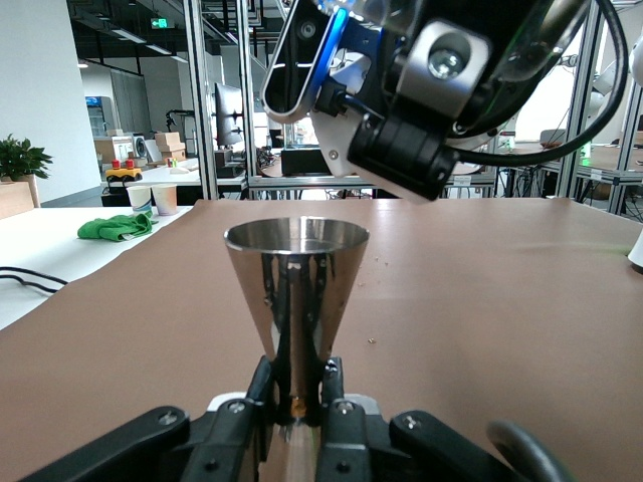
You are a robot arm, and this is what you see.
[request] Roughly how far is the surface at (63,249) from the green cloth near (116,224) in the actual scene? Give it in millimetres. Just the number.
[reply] 133
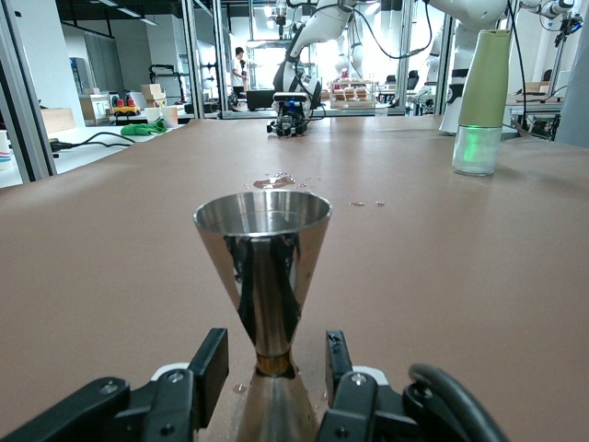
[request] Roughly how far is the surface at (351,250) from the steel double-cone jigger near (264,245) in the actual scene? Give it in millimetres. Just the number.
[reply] 268
